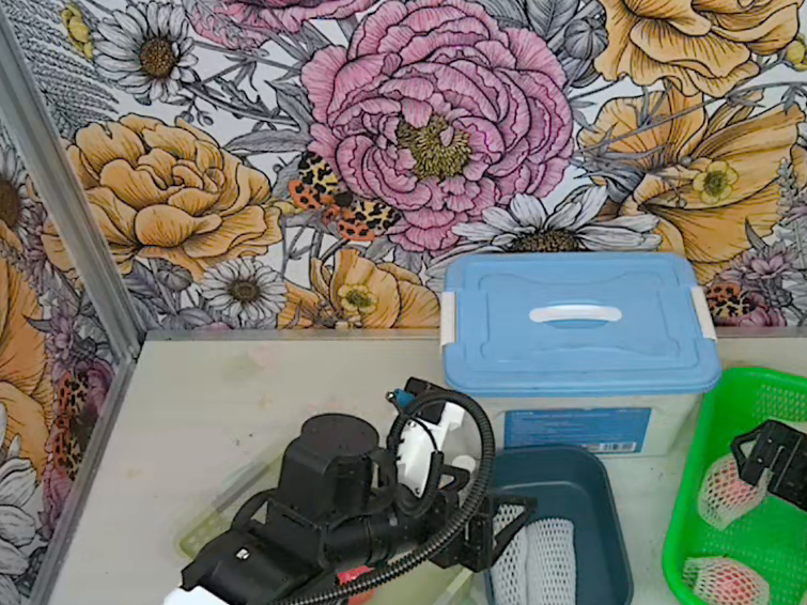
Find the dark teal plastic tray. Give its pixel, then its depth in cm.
(573, 485), 104.6 cm
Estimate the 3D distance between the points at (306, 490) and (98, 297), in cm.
79.5
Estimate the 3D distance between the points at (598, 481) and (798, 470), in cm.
28.4
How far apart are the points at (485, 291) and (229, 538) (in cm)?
55.8
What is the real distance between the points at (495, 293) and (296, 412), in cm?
33.9
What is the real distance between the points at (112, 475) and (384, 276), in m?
0.465
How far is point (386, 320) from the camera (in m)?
1.267
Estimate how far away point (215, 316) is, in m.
1.264
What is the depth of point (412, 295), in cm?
123.7
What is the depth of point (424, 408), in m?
0.632
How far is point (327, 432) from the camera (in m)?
0.587
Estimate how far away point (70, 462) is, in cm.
110.8
